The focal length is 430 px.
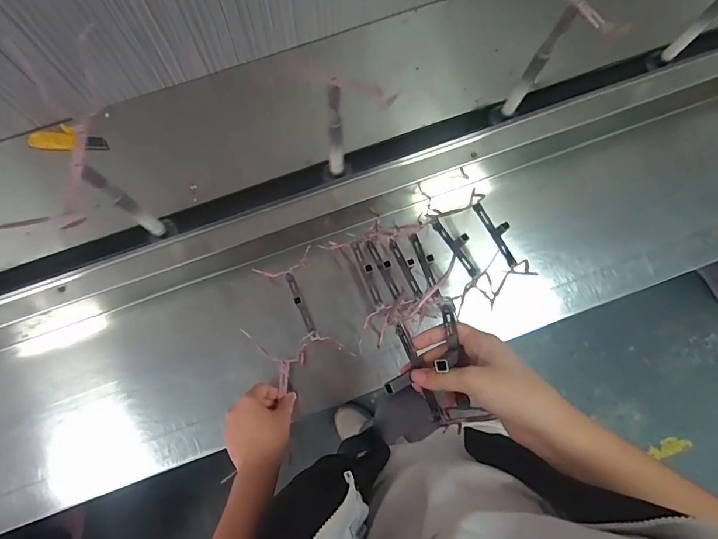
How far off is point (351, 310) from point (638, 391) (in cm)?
123.4

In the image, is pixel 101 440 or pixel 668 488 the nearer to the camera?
pixel 668 488

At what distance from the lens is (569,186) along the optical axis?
0.936 meters

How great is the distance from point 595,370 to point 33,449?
1455 millimetres

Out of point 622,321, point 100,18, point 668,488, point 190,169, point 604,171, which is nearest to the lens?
point 668,488

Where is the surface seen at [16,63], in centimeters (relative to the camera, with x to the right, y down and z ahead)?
(-41.1, -24.6, 49.5)

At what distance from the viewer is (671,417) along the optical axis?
58.64 inches

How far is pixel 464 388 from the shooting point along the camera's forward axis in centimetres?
35.3

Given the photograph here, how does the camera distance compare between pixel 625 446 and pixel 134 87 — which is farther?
pixel 134 87

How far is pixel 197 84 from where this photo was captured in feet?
2.355

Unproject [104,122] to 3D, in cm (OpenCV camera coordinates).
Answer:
(-40.5, -23.3, 66.6)

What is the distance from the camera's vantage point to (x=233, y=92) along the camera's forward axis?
0.746 meters

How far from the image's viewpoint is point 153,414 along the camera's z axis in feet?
2.022

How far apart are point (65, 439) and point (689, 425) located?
5.798ft

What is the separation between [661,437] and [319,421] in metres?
1.118

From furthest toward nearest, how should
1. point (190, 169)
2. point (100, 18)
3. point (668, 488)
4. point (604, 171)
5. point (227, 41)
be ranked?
point (604, 171), point (190, 169), point (227, 41), point (100, 18), point (668, 488)

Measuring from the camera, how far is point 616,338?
1.432 m

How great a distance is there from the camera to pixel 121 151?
2.270 ft

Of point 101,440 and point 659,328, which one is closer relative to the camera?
point 101,440

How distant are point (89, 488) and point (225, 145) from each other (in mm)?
588

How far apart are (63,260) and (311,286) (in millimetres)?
378

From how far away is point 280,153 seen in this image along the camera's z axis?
0.828 metres

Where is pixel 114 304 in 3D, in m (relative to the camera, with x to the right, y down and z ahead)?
(-0.370, 0.053, 0.634)
